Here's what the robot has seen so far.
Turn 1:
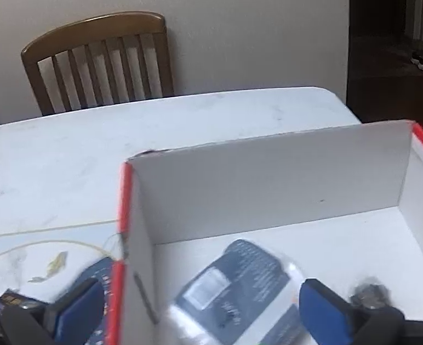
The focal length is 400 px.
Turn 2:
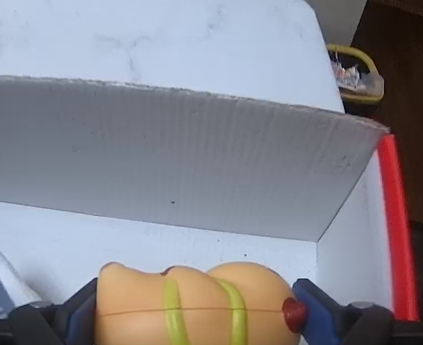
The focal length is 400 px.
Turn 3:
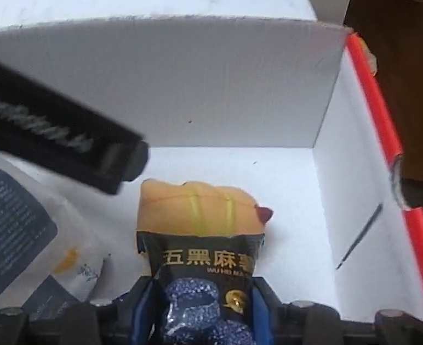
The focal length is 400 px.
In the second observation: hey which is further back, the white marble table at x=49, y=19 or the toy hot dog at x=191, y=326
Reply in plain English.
Of the white marble table at x=49, y=19 and the toy hot dog at x=191, y=326, the one sitting further away is the white marble table.

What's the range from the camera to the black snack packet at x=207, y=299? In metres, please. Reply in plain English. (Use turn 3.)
The black snack packet at x=207, y=299 appears at a camera distance of 0.120 m.

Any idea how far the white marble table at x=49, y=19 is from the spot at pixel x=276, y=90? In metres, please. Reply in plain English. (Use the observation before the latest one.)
Between the white marble table at x=49, y=19 and the spot at pixel x=276, y=90, the distance is 0.238 m.

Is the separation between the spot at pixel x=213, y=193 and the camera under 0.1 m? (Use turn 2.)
Nope

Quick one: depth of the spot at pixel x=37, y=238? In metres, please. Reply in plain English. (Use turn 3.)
The camera's distance to the spot at pixel x=37, y=238 comes out to 0.208 m.

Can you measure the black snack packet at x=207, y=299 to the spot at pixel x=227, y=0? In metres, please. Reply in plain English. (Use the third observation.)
The real-world distance between the black snack packet at x=207, y=299 and the spot at pixel x=227, y=0 is approximately 0.385 m.

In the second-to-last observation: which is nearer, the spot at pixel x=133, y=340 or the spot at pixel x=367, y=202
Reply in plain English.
Comparing the spot at pixel x=133, y=340 with the spot at pixel x=367, y=202, the nearer to the camera is the spot at pixel x=133, y=340.

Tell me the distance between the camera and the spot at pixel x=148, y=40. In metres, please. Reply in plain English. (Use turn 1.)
The distance from the camera to the spot at pixel x=148, y=40 is 1.211 m.

